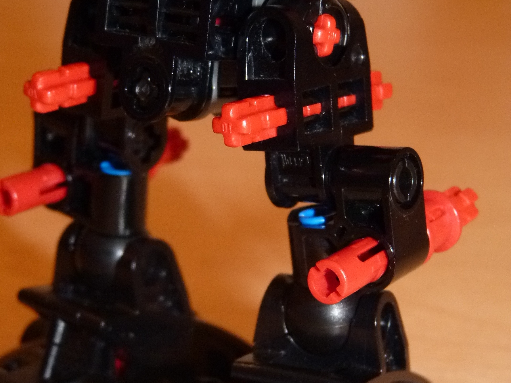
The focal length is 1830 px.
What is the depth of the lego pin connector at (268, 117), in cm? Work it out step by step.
Edges: (212, 129), (391, 84)
Real size ~ 2.1 cm
Size in pixels = sqrt((391 - 212)**2 + (129 - 84)**2) = 185 px
Distance = focal length * real size / size in pixels = 1830 * 2.1 / 185 = 20.8 cm
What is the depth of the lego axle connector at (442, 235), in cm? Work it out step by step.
Edges: (315, 298), (475, 192)
Real size ~ 2.2 cm
Size in pixels = sqrt((475 - 315)**2 + (298 - 192)**2) = 192 px
Distance = focal length * real size / size in pixels = 1830 * 2.2 / 192 = 21.0 cm
